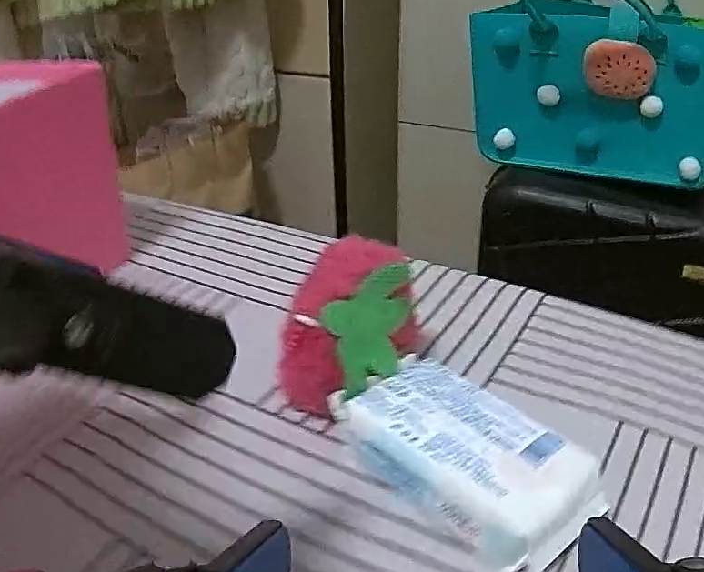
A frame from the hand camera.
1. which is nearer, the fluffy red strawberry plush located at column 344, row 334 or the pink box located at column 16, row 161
Looks like the fluffy red strawberry plush.
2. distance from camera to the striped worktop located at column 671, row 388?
I'd say 25.2 centimetres.
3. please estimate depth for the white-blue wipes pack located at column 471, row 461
The depth is 19.5 centimetres.
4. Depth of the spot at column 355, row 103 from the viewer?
Looks like 106.9 centimetres.
